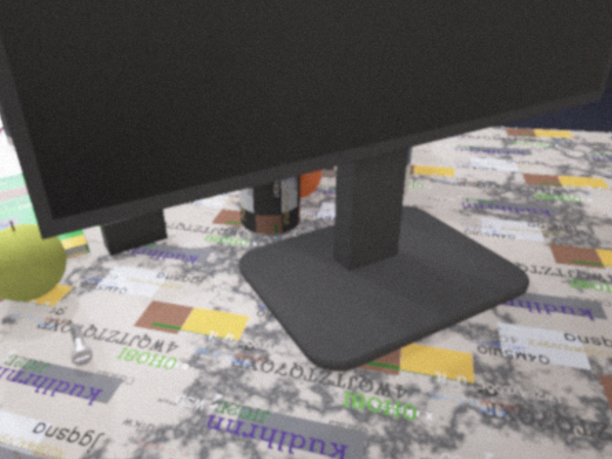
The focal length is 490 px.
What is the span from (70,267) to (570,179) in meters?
0.589

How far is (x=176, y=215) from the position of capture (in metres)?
0.561

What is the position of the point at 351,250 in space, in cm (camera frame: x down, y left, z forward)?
(1.8, -3.9, 44.0)

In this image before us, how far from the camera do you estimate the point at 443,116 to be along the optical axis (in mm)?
409

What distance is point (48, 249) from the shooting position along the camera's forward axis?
0.408 metres

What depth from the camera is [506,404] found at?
34.2 cm

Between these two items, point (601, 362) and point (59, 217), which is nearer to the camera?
point (59, 217)

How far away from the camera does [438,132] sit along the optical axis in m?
0.415

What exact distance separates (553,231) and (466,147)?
235mm

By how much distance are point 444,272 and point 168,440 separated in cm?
26.9

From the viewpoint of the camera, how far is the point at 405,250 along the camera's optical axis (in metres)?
0.481

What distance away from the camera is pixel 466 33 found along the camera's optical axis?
0.382m

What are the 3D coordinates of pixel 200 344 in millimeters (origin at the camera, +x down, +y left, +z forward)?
(89, 83, 384)

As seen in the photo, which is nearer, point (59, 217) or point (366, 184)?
point (59, 217)

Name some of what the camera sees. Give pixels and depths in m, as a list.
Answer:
- monitor (294,59): 0.317 m
- bolt (80,351): 0.355 m

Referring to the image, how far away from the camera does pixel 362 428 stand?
0.323 metres

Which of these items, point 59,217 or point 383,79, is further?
point 383,79

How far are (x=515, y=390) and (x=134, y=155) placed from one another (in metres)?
0.295
